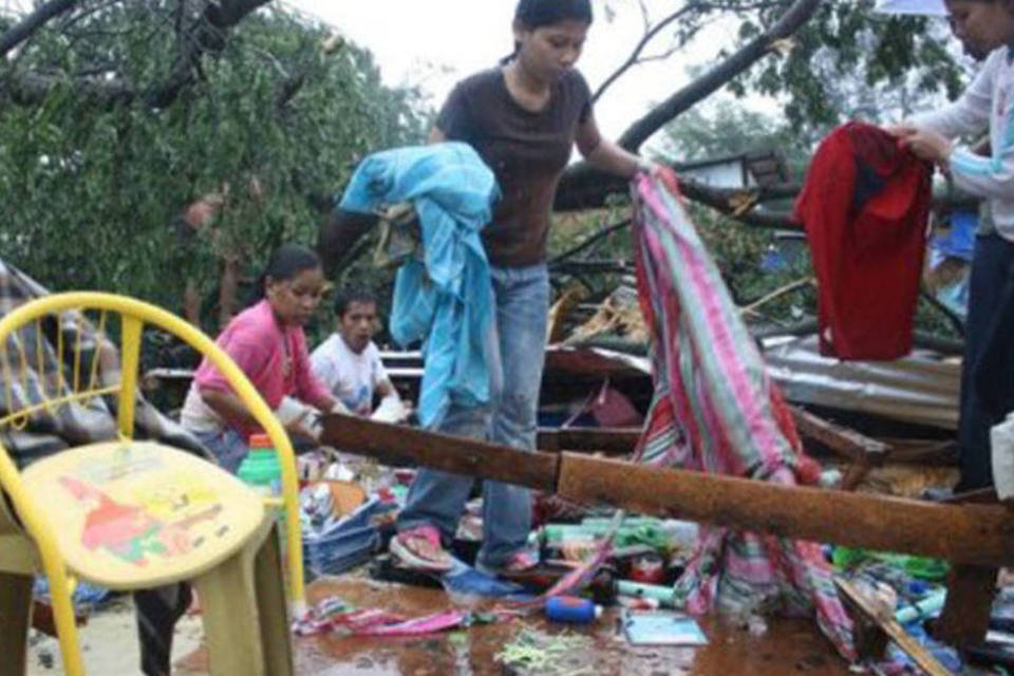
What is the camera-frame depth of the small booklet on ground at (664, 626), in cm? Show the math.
Edge pixels: (622, 629), (702, 629)
Physical size across the view ≈ 23.1 cm
Size in pixels = 702 − 622 = 80 px
Focal length ≈ 1090 px
Depth = focal length × physical size ÷ size in pixels = 1090 × 23.1 ÷ 80 = 314.7 cm
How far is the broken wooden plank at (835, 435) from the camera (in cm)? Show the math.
Edge pixels: (791, 411), (889, 452)
Physical size across the view ≈ 34.5 cm
Size in pixels = √((889 − 791)² + (452 − 411)²) = 106 px
Depth = focal length × physical size ÷ size in pixels = 1090 × 34.5 ÷ 106 = 354.8 cm
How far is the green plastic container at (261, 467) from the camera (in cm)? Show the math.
Edge pixels: (261, 433), (261, 490)
Physical size across the view ≈ 19.7 cm
Size in pixels = 490 − 433 = 57 px
Depth = focal length × physical size ÷ size in pixels = 1090 × 19.7 ÷ 57 = 376.7 cm
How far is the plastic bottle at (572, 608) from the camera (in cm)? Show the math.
Edge pixels: (542, 608), (601, 612)
Physical size across the view ≈ 17.2 cm
Size in pixels = √((601 − 542)² + (612 − 608)²) = 59 px
Depth = focal length × physical size ÷ size in pixels = 1090 × 17.2 ÷ 59 = 317.8 cm
